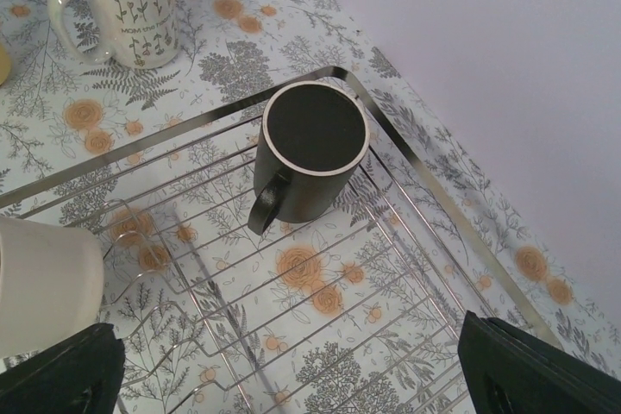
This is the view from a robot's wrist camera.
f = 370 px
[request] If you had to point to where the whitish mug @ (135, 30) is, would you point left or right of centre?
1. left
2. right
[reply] 1.
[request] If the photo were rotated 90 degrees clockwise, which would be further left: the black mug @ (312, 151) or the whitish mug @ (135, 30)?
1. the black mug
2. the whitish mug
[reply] 1.
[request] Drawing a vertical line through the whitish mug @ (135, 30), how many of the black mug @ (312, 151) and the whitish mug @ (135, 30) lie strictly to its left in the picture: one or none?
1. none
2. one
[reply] 1.
